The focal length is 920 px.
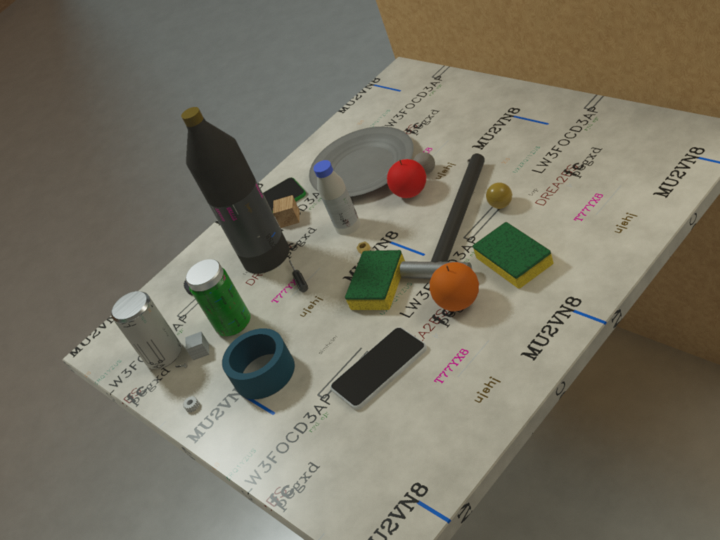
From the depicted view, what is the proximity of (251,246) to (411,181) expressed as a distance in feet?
0.959

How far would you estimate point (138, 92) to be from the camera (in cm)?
373.2

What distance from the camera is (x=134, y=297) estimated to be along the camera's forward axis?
1.439 meters

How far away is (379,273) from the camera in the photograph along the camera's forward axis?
1.436 meters

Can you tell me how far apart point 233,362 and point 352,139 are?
0.566 meters

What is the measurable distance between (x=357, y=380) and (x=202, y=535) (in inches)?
36.12

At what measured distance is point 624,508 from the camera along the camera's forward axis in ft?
5.832

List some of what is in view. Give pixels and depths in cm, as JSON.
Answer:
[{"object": "sponge", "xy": [375, 280], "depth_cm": 142.7}, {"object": "hammer", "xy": [449, 226], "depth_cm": 147.2}]

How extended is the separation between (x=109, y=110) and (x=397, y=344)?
8.824 ft

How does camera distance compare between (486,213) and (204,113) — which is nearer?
(486,213)

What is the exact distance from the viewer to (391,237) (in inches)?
60.55

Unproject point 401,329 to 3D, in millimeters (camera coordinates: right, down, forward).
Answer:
(62, 88, 1366)

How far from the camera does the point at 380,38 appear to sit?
3417 mm

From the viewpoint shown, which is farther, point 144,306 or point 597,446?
point 597,446

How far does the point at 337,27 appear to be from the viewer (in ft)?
11.765

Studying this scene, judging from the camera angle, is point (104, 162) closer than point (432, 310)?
No

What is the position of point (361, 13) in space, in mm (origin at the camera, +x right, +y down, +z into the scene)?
(4, -1012, 3611)

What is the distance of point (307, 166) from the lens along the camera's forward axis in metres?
1.768
